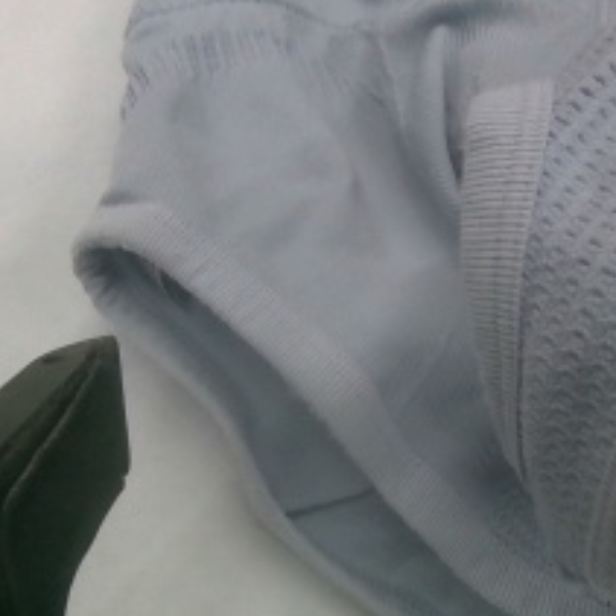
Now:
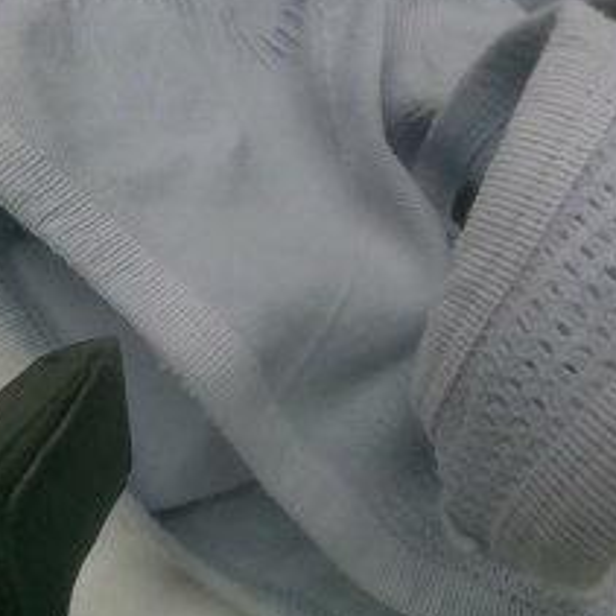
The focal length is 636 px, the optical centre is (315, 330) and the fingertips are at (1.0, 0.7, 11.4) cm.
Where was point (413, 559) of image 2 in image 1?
[524, 567]
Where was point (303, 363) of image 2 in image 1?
[417, 387]
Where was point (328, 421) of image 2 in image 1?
[442, 440]
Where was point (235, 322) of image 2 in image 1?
[354, 354]
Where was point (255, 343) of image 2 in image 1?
[373, 371]
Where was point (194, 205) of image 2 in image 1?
[315, 247]
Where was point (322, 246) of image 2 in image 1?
[427, 278]
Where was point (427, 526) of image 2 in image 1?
[537, 538]
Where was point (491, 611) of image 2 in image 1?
out of view
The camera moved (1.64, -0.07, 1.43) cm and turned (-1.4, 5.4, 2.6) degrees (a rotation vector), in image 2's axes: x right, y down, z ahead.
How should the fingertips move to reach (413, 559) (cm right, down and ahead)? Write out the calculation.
Match in image 1: (524, 567)
Lens distortion: small
With the camera's turn undone = (524, 567) rotated by (1.4, -5.4, -2.6) degrees = (468, 535)
Shift in x = 468 - 413 = 55 px
Pixels from centre = 468 - 315 = 153 px
Depth = (focal length · move right - pixels from centre · move ahead) / shift = (636 · 1.64 - 153 · 1.43) / 55 = (1043.04 - 218.79) / 55 = 824.25 / 55 = 15.0 cm
Right of the camera = (x - centre x) · depth / focal length = (413 - 315) · 15.0 / 636 = 2.3 cm
Down from the camera = (y - centre y) · depth / focal length = (559 - 330) · 15.0 / 636 = 5.4 cm
Offset = (right, down, depth) - fingertips = (2.3, 5.4, 15.0) - (1.0, 0.7, 11.4) = (1.3, 4.7, 3.6) cm
Is that point where the fingertips would close? no
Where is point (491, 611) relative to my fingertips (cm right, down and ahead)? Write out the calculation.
Match in image 1: out of view, so can't triangulate
Estimated depth ≈ 13.2 cm
Right of the camera = (x - centre x) · depth / focal length = (491 - 315) · 13.2 / 636 = 3.7 cm
Down from the camera = (y - centre y) · depth / focal length = (611 - 330) · 13.2 / 636 = 5.8 cm
Offset = (right, down, depth) - fingertips = (3.7, 5.8, 13.2) - (1.0, 0.7, 11.4) = (2.7, 5.1, 1.8) cm
Is that point where the fingertips would close? no
